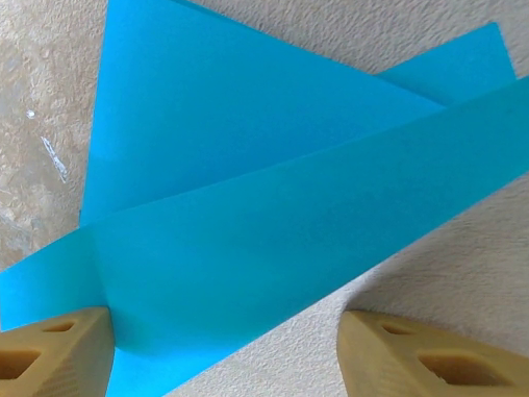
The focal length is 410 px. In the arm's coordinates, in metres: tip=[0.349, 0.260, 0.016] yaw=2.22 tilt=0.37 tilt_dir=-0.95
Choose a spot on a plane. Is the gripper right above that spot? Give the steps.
Plane: pixel (261, 201)
Where the gripper would land: (230, 325)
Offset right in the picture: about 0.007 m
Offset up in the picture: about 0.035 m
Picture right, in the arm's axes = (cos(yaw), sin(yaw)) = (cos(2.22), sin(2.22)) = (-0.605, 0.797)
Picture up, in the arm's axes = (-sin(yaw), cos(yaw)) = (-0.797, -0.605)
Move = offset right * picture right + offset up * picture up = 0.007 * (-0.605, 0.797) + 0.035 * (-0.797, -0.605) = (-0.032, -0.016) m
Goal = tip + move = (0.349, 0.260) + (-0.032, -0.016) = (0.317, 0.244) m
Distance to move = sqrt((-0.032)^2 + (-0.016)^2) = 0.036 m
Lined up (within 0.02 m)? 0.036 >= 0.02, so no
